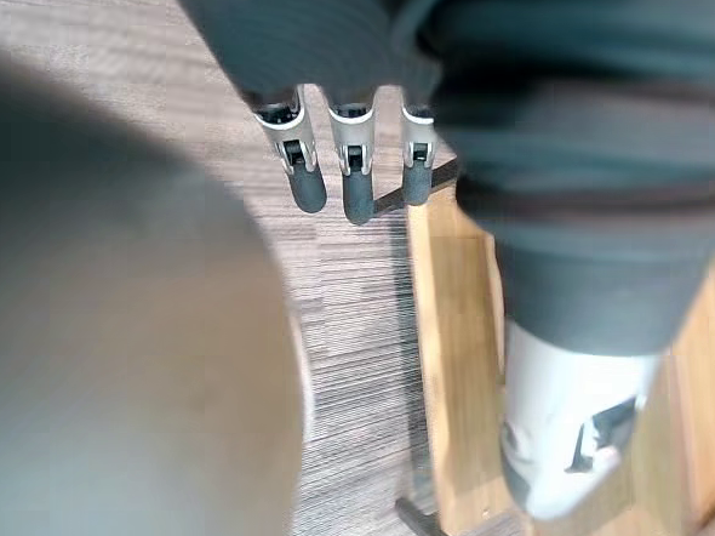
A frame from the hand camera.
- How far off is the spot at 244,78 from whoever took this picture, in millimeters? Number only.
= 87
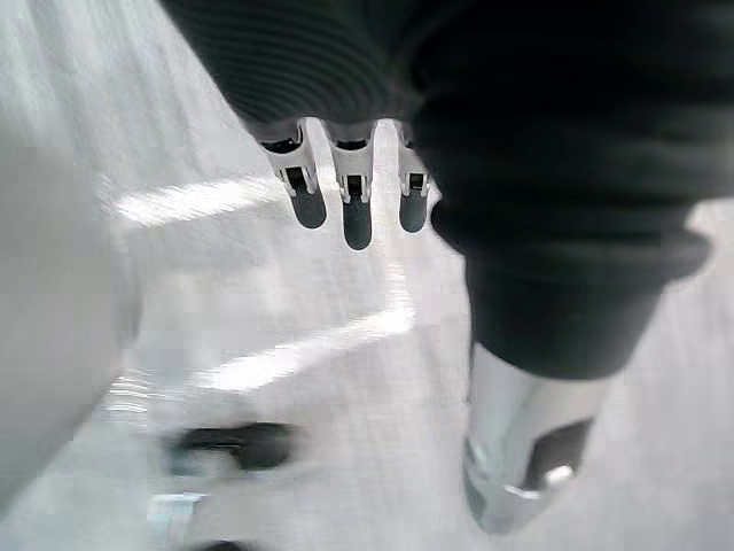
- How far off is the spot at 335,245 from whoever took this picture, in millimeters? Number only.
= 558
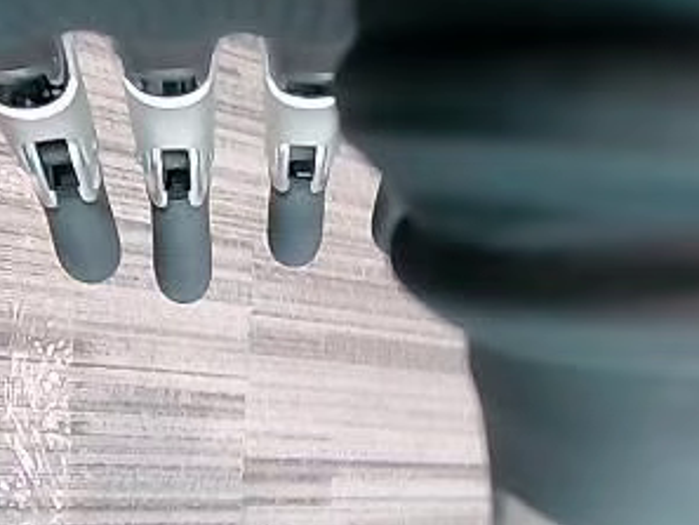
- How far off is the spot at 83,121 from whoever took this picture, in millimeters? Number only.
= 135
